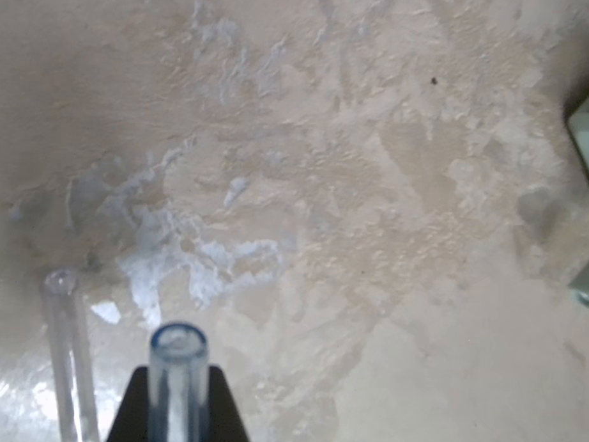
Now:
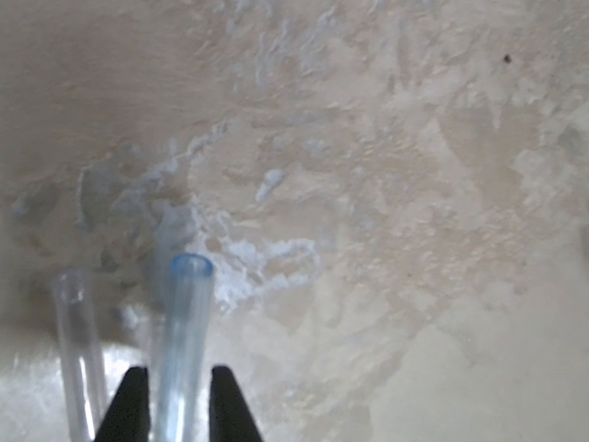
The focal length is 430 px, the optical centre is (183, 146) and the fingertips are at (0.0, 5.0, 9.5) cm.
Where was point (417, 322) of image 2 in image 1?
[373, 316]
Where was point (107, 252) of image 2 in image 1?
[92, 253]
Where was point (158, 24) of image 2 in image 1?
[135, 53]
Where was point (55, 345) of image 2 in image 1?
[46, 341]
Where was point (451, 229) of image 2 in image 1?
[398, 230]
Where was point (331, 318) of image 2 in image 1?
[295, 313]
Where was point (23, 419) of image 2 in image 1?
[15, 412]
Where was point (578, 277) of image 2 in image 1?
[514, 274]
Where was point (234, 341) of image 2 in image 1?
[209, 336]
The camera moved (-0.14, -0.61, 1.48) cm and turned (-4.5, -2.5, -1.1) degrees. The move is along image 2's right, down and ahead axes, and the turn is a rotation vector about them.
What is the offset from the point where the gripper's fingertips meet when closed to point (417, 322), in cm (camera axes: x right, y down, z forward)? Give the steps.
Same point in image 1: (373, 316)
Lens distortion: small
Without the rotation = (373, 316) rotated by (4.5, 2.5, 1.1) degrees = (387, 285)
Shift in y = 285 - 322 = -37 px
Pixels from centre = 285 - 146 = 139 px
Depth = (focal length * move down - pixels from centre * move ahead) / shift = (430 * (-0.61) - 139 * 1.48) / (-37) = (-262.3 - 205.72) / (-37) = -468.02 / (-37) = 12.6 cm
Right of the camera ~ 6.9 cm
Down from the camera ~ 4.8 cm
From the fingertips = (right, down, depth) - fingertips = (6.9, 4.8, 12.6) - (0.0, 5.0, 9.5) = (6.9, -0.2, 3.1) cm
Between the fingers? no
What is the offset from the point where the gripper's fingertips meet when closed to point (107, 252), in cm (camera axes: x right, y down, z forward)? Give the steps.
Same point in image 1: (92, 253)
Lens distortion: small
Without the rotation = (92, 253) rotated by (4.5, 2.5, 1.1) degrees = (111, 215)
Shift in y = 215 - 252 = -37 px
Pixels from centre = 215 - 146 = 69 px
Depth = (focal length * move down - pixels from centre * move ahead) / shift = (430 * (-0.61) - 69 * 1.48) / (-37) = (-262.3 - 102.12) / (-37) = -364.42 / (-37) = 9.8 cm
Right of the camera = (x - centre x) * depth / focal length = (107 - 183) * 9.8 / 430 = -1.7 cm
Down from the camera = (y - centre y) * depth / focal length = (252 - 146) * 9.8 / 430 = 2.4 cm
From the fingertips = (right, down, depth) - fingertips = (-1.7, 2.4, 9.8) - (0.0, 5.0, 9.5) = (-1.7, -2.6, 0.3) cm
Between the fingers? no
